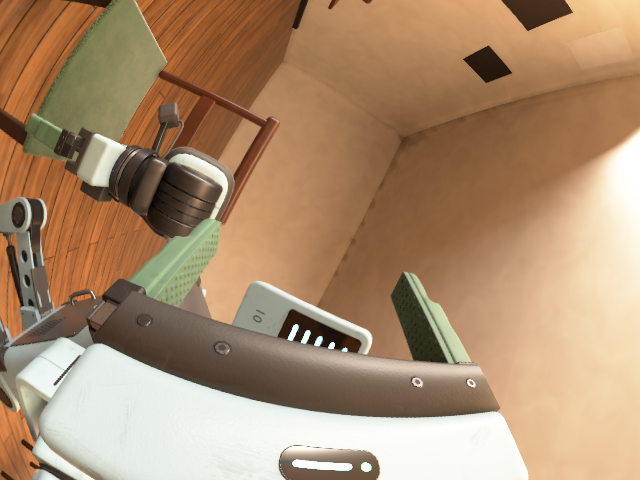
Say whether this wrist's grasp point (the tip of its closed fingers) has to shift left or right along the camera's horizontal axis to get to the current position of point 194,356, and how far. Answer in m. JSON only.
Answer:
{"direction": "left", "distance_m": 0.022}

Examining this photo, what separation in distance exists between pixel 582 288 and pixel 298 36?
528.7 cm

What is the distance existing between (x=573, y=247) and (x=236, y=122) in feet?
17.05

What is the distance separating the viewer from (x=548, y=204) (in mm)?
1848

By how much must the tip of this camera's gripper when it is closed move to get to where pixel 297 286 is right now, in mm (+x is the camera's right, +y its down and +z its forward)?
(-473, 975, 5369)

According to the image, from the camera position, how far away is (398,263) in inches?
149.29

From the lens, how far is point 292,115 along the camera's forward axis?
4.98 meters

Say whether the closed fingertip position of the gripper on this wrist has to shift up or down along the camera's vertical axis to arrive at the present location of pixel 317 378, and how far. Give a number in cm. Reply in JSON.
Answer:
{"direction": "down", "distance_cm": 1.9}

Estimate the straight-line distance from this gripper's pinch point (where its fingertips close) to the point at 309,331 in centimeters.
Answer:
26.7

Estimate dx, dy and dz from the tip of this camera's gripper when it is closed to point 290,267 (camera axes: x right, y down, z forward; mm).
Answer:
(-607, 558, 5272)

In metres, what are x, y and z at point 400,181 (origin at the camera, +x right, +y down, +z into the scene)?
(1.569, -1.140, 4.885)

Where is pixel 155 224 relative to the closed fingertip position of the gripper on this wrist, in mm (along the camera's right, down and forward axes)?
(-161, -28, 77)

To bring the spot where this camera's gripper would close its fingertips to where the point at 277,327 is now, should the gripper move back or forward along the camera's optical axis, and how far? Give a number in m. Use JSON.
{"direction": "forward", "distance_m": 0.247}

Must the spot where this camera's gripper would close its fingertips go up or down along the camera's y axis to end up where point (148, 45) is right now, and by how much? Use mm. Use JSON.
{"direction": "up", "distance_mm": 586}

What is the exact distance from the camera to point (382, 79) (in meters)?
4.00

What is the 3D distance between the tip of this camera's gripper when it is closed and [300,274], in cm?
541.1

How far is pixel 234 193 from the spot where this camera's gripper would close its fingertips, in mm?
708

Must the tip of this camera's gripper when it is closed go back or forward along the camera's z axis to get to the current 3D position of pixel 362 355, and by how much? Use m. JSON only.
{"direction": "back", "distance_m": 0.087}

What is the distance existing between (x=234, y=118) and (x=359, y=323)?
4000 mm

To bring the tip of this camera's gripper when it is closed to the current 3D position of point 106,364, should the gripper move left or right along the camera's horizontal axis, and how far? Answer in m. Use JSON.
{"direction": "left", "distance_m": 0.038}
